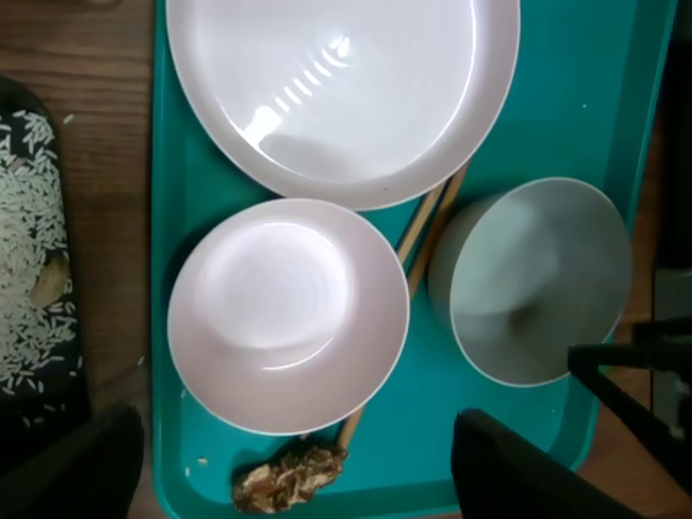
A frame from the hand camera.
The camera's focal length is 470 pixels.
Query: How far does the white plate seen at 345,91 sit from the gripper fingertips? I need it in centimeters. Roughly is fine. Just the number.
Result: 20
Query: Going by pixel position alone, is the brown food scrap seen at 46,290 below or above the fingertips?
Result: above
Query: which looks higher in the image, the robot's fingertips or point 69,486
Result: the robot's fingertips
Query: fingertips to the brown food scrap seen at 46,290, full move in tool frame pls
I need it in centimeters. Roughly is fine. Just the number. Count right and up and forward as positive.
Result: (-13, -5, 14)
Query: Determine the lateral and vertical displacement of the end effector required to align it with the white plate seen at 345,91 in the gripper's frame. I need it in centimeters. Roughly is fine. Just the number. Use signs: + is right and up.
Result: (3, 4)
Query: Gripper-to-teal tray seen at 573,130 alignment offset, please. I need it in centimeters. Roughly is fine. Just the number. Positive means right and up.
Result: (17, 2)
